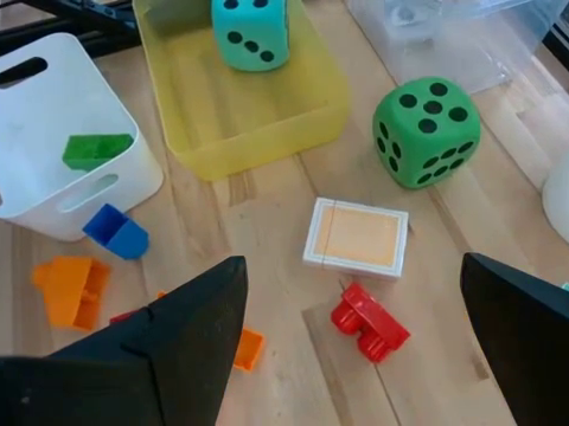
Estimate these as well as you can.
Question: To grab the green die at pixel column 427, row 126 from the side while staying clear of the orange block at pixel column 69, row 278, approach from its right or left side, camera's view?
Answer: right

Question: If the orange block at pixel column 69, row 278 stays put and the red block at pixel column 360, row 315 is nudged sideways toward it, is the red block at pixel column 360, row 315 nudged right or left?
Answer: left

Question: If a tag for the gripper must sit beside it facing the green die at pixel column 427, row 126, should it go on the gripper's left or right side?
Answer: right

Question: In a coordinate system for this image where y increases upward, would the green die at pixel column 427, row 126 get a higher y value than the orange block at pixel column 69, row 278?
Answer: yes

